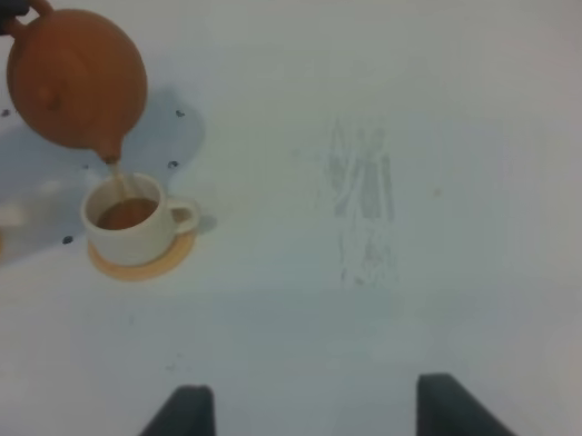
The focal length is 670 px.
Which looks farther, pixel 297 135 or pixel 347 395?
pixel 297 135

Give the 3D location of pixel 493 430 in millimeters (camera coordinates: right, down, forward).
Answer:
(28, 30, 94)

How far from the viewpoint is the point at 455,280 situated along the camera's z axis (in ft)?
1.385

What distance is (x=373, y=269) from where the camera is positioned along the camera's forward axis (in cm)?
43.4

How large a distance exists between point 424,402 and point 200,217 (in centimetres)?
38.1

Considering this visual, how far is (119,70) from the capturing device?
390 millimetres

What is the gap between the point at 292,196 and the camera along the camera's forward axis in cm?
48.5

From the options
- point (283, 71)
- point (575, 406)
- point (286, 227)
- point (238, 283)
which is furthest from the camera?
point (283, 71)

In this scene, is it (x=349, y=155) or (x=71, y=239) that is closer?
(x=71, y=239)

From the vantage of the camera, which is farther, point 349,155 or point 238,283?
point 349,155

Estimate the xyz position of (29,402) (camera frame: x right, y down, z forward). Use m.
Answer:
(-0.152, 0.107, 0.387)

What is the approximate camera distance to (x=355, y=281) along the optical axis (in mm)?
428

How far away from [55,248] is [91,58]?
151mm

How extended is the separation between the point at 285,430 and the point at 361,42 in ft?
1.230

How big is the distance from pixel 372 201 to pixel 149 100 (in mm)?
223

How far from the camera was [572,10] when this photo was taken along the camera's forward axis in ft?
2.031

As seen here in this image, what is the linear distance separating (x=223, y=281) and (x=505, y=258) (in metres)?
0.182

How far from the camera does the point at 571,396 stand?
0.363 metres

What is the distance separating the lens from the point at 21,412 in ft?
1.255

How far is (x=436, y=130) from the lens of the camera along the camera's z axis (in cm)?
52.1

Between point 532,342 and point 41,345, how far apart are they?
294 mm

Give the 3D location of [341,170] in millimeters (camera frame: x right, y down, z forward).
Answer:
(37, -35, 500)

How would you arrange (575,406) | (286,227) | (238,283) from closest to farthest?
(575,406) < (238,283) < (286,227)
